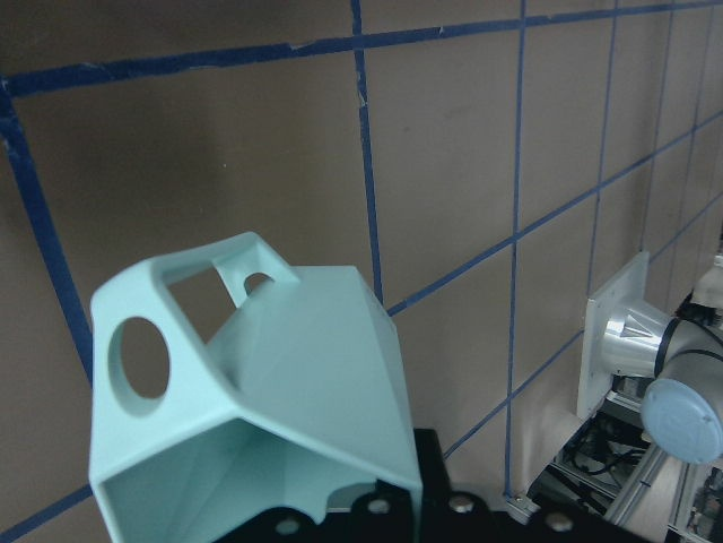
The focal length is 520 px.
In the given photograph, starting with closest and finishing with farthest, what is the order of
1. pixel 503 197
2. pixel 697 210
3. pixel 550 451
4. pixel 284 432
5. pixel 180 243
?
pixel 284 432 → pixel 180 243 → pixel 503 197 → pixel 550 451 → pixel 697 210

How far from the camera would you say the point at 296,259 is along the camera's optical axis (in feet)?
1.32

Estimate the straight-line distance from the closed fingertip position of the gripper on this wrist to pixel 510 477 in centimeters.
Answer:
76.3

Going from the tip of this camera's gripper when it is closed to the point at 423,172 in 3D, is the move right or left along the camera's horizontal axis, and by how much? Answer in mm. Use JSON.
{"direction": "right", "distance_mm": 42}

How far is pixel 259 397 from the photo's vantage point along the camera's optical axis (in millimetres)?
124

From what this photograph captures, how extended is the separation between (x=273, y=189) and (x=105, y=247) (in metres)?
0.12

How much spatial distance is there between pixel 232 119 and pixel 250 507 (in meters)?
0.24

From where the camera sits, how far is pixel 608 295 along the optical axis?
0.92 meters

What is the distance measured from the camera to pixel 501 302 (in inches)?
26.15

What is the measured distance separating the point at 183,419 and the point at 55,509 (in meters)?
0.27

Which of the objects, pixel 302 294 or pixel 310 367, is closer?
pixel 310 367

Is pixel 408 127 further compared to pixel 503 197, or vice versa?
pixel 503 197

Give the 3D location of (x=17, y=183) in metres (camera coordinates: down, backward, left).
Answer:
(-0.045, -0.260, 0.173)

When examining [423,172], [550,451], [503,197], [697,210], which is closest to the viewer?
[423,172]

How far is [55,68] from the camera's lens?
0.849 feet

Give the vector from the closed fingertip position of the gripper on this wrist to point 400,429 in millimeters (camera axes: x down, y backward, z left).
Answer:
(-16, 21, 3)

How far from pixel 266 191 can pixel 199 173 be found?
0.172 feet

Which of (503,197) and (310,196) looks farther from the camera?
(503,197)

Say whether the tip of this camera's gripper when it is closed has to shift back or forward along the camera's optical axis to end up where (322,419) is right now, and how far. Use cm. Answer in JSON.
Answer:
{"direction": "back", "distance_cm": 3.2}

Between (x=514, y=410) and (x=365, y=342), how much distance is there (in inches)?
26.91

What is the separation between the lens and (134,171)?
0.982ft

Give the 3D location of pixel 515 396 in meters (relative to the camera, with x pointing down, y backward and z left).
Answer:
(0.181, -0.774, -0.223)

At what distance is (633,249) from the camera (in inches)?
39.44

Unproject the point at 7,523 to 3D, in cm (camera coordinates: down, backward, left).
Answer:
(14.3, -29.8, 20.5)

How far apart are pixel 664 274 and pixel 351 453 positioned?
1.30m

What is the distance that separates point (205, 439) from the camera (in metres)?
0.18

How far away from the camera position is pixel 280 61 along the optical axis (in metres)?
0.35
